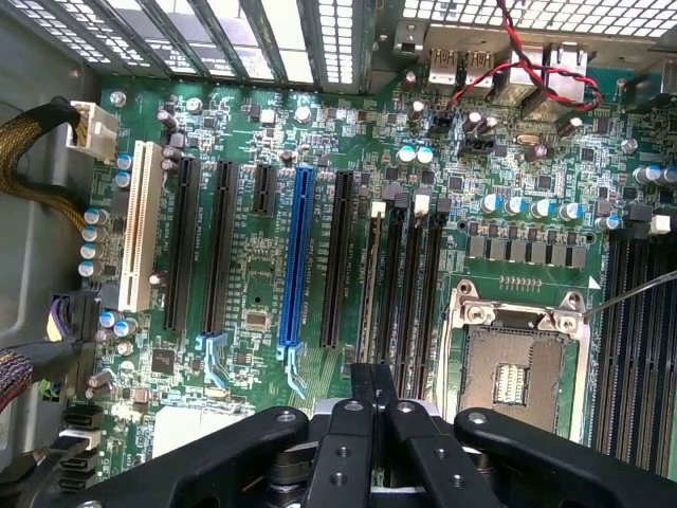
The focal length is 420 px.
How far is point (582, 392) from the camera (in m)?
0.213
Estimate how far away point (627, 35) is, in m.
0.180
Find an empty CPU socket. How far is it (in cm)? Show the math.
Location: (512, 365)
Endpoints: (465, 373), (559, 383)
Size in the image = √((559 − 465)² + (383 − 373)²) = 95 px
Physical size ≈ 4.9 cm
Distance = focal length × physical size / size in the image = 420 × 4.9 / 95 = 21.7 cm
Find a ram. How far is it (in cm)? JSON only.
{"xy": [371, 287], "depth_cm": 21.4}
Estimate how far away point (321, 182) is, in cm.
21.9
